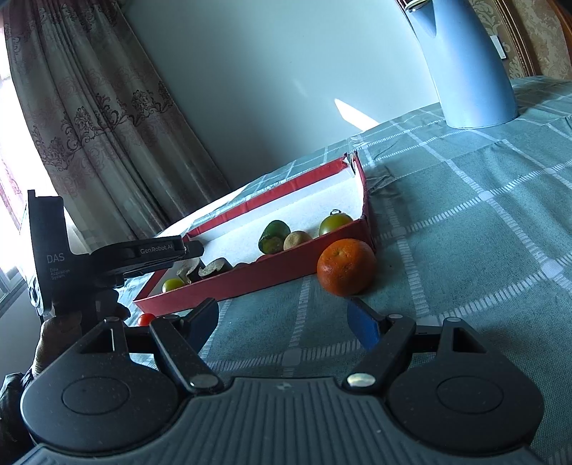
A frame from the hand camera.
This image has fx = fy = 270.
Operator: Where along the depth axis is the light blue kettle, counting from the camera?
A: 14.0cm
B: 27.2cm
Robot: B
Operator: How wide does the hand have to open to take the orange?
A: 7.4cm
B: 2.4cm
C: 1.4cm
D: 4.2cm
Robot: D
Operator: what is distance between the light blue kettle at pixel (475, 92) and the red box at pixel (336, 183)
A: 26.4cm
B: 13.8cm
Robot: A
